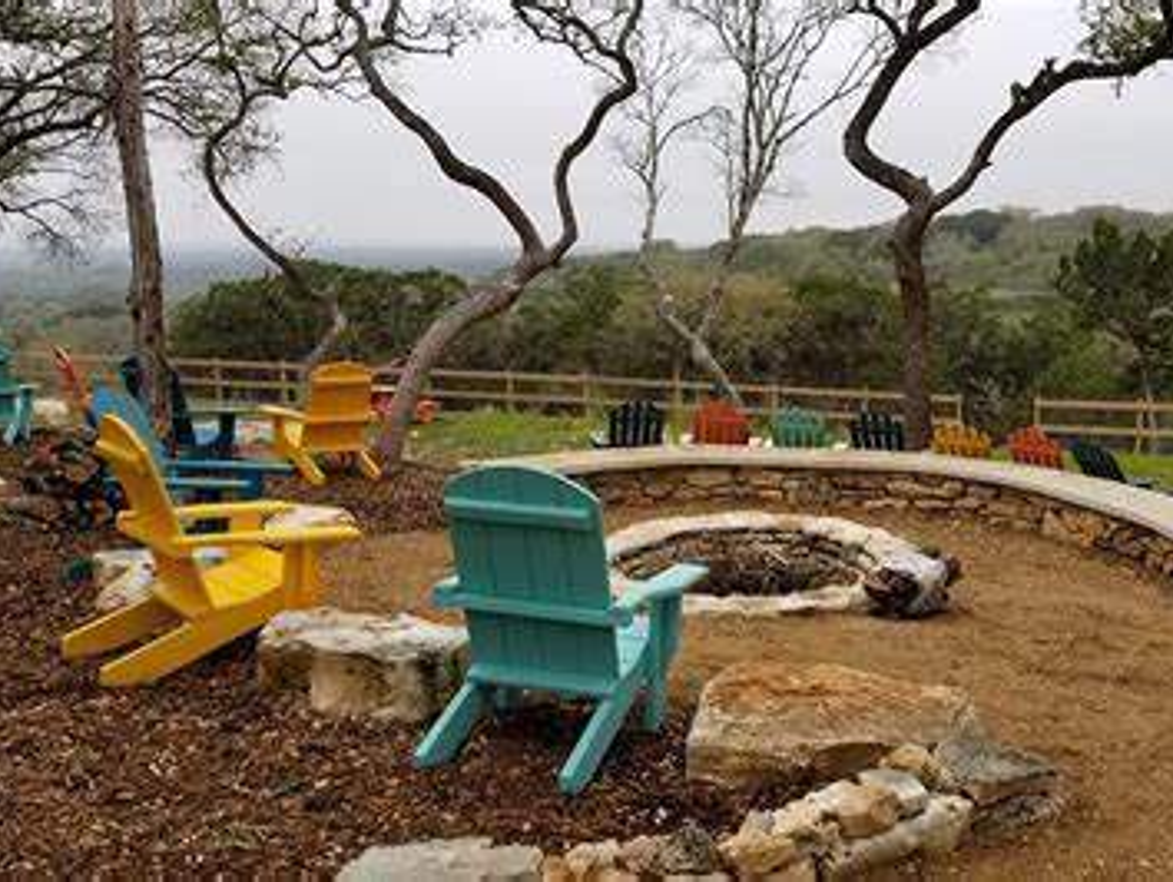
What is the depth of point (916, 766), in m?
3.56
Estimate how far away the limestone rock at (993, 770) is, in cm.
366.0
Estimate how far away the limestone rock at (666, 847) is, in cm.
310.4
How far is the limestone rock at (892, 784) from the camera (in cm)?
343.6
